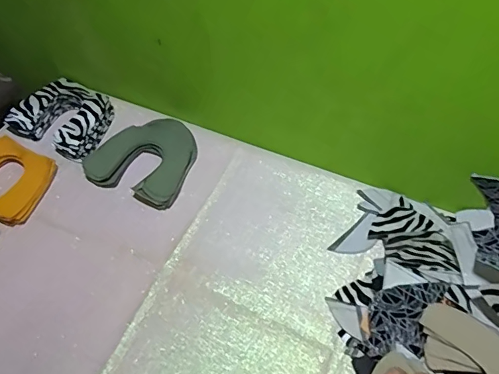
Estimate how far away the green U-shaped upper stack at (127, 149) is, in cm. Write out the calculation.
Opposite edges: (81, 162), (194, 162)
Actual size ≈ 19.6 cm
Size in the image = 194 − 81 = 113 px
Focal length ≈ 450 px
Distance = focal length × actual size ÷ size in the image = 450 × 19.6 ÷ 113 = 78.1 cm
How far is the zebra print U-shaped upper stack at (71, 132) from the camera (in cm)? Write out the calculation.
Opposite edges: (11, 108), (97, 147)
Actual size ≈ 17.3 cm
Size in the image = √((97 − 11)² + (147 − 108)²) = 94 px
Distance = focal length × actual size ÷ size in the image = 450 × 17.3 ÷ 94 = 82.8 cm
